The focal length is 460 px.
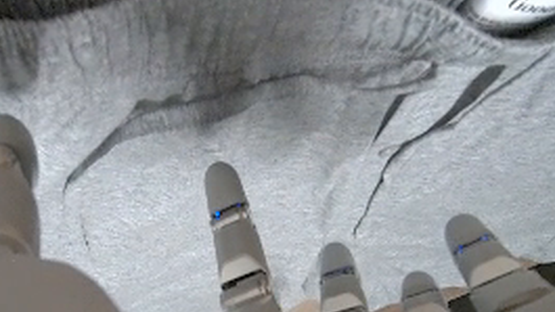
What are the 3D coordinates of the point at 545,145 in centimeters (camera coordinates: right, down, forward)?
(16.6, -0.2, 33.5)

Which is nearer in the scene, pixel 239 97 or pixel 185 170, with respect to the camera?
pixel 239 97

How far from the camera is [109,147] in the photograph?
0.210 metres

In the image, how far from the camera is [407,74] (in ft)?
0.779

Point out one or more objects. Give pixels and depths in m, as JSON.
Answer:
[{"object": "waistband", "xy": [220, 7], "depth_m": 0.175}]

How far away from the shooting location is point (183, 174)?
0.810 feet

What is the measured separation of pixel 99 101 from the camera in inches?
7.26

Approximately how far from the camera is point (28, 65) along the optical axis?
0.161 meters

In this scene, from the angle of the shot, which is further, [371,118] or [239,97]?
[371,118]

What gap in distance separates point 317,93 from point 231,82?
4.4 centimetres

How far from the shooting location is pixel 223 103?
212 mm

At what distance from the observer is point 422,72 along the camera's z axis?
23.7cm

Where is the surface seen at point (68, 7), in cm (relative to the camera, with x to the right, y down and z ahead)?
(-7.0, -4.4, 15.4)

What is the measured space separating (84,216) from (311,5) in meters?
0.165

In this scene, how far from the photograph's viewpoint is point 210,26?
0.179 meters

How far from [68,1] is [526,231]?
0.473 meters

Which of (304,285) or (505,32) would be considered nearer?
(505,32)

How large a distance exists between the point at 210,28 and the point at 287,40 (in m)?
0.035
